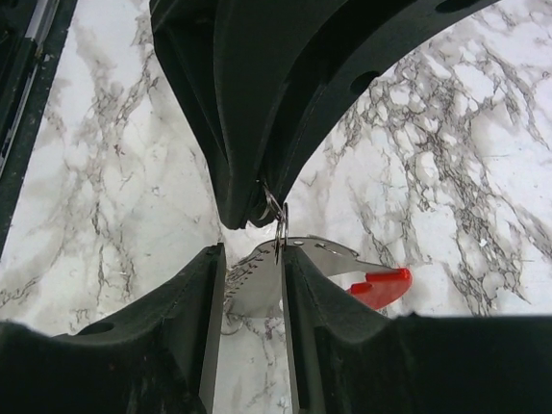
**Who's farther from the camera here, the point at (345,185) or the point at (337,316)?
(A) the point at (337,316)
(B) the point at (345,185)**
B

**From where this photo was taken, how far away is the point at (400,103)?
(A) 0.190 metres
(B) 0.090 metres
(C) 0.402 metres**
C

**Find the difference in distance from the camera, the point at (62,109) versus the point at (347,97).
(A) 0.088 metres
(B) 0.124 metres
(C) 0.250 metres
(D) 0.177 metres**
C

**Tell me if the point at (537,71) is beyond 0.3 metres from the camera.
(A) No
(B) Yes**
B

**What's the distance from my viewpoint to the point at (184,55)?
(A) 0.075 metres
(B) 0.048 metres
(C) 0.180 metres
(D) 0.116 metres**
D

